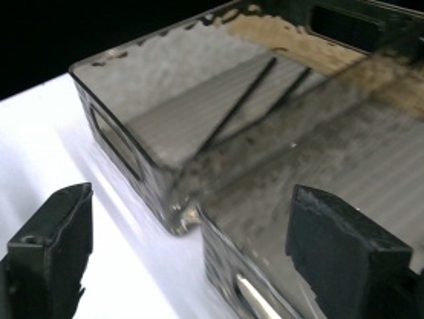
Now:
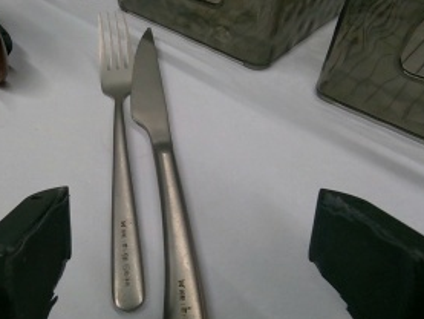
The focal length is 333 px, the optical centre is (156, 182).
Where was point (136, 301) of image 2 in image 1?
out of view
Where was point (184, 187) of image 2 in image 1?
out of view
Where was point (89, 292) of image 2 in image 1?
out of view
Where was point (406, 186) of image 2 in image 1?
out of view
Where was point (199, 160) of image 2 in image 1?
out of view
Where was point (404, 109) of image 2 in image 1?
out of view
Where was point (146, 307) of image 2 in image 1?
out of view
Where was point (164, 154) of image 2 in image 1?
out of view
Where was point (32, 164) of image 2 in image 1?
out of view
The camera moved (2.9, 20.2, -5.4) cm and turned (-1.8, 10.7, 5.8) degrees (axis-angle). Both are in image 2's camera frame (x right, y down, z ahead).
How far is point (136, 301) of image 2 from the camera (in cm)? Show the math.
Match in image 1: out of view, so can't triangulate
Depth by eye: about 12.9 cm
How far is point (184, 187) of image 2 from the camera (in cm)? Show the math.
Match in image 1: out of view, so can't triangulate
Depth by eye: about 16.1 cm
